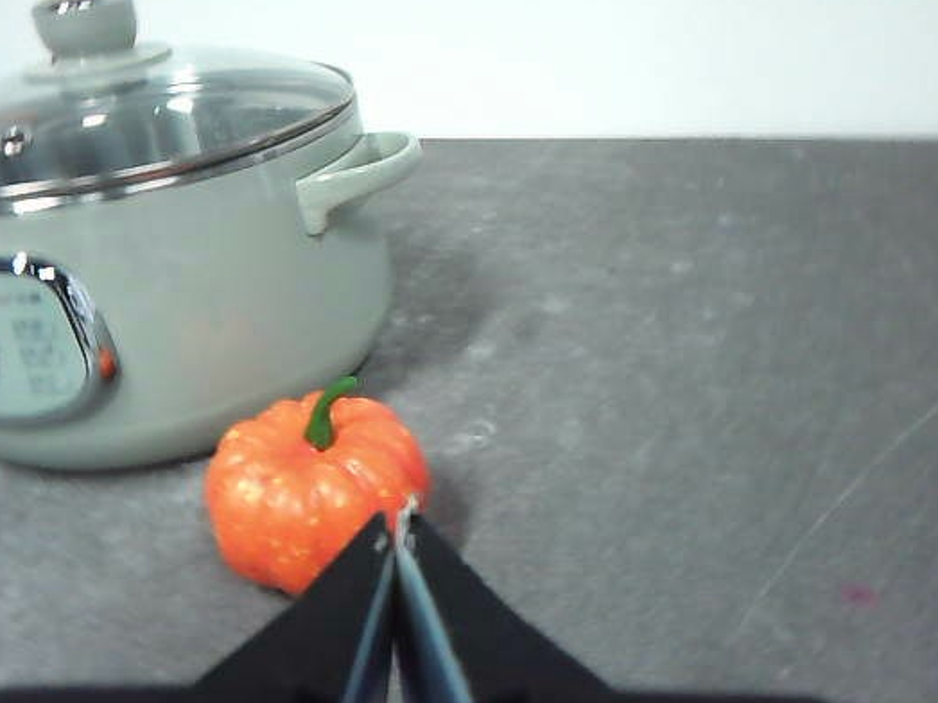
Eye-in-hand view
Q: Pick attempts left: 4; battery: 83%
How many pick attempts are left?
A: 4 attempts left
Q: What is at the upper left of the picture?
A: It is a pale green electric cooking pot with a glass lid.
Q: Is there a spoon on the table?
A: No, there is no spoon in view.
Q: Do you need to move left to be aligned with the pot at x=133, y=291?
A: yes
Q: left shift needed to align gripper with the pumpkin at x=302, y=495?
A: yes
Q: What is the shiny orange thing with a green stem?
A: It is a small pumpkin, probably a toy one.
